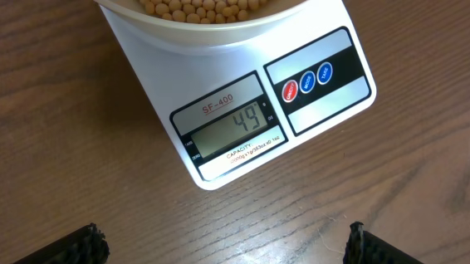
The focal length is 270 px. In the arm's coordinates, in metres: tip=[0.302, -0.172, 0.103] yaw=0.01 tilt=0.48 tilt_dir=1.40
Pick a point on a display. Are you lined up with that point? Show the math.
Display: pixel (245, 121)
Where the gripper would land: (211, 196)
Error right in the picture ≈ 0.023 m
Error up in the picture ≈ 0.055 m
Picture right, in the arm's axes = (cos(yaw), sin(yaw)) = (cos(0.01), sin(0.01)) = (1.000, 0.010)
Picture up, in the arm's axes = (-sin(yaw), cos(yaw)) = (-0.010, 1.000)
Move = error right · picture right + error up · picture up = 0.023 · (1.000, 0.010) + 0.055 · (-0.010, 1.000) = (0.022, 0.055) m
Target = tip + move = (0.302, -0.172) + (0.022, 0.055) = (0.324, -0.117) m
Length of the move = √(0.022² + 0.055²) = 0.059 m
Lined up (within 0.02 m)? 0.059 ≥ 0.02, so no
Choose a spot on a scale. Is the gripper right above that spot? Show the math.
Scale: pixel (245, 100)
Where the gripper would land: (211, 196)
Error right in the picture ≈ 0.022 m
Error up in the picture ≈ 0.070 m
Picture right, in the arm's axes = (cos(yaw), sin(yaw)) = (cos(0.01), sin(0.01)) = (1.000, 0.010)
Picture up, in the arm's axes = (-sin(yaw), cos(yaw)) = (-0.010, 1.000)
Move = error right · picture right + error up · picture up = 0.022 · (1.000, 0.010) + 0.070 · (-0.010, 1.000) = (0.021, 0.070) m
Target = tip + move = (0.302, -0.172) + (0.021, 0.070) = (0.323, -0.102) m
Length of the move = √(0.021² + 0.070²) = 0.073 m
Lined up (within 0.02 m)? 0.073 ≥ 0.02, so no
